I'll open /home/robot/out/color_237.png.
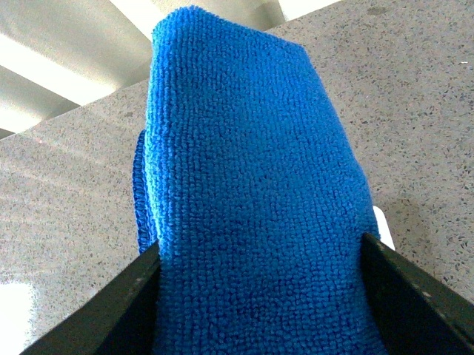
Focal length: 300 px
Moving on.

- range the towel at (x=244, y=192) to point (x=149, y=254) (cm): 3.3
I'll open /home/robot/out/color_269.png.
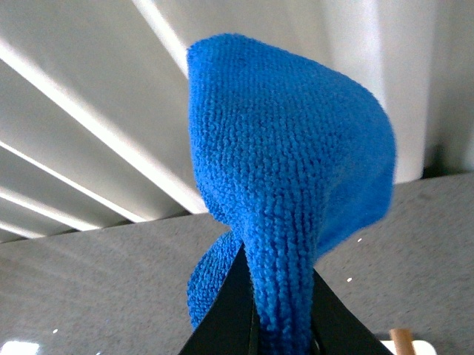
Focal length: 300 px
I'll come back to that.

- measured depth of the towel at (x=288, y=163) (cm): 7.6
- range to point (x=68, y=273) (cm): 60.7
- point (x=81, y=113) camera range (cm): 32.7
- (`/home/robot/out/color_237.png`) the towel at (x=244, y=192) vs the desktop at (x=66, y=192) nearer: towel
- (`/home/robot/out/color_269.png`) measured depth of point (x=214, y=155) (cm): 8.4
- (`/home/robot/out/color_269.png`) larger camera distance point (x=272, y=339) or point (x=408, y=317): point (x=408, y=317)
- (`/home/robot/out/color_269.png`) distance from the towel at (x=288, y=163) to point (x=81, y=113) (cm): 32.0
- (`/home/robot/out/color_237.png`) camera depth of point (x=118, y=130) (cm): 35.6
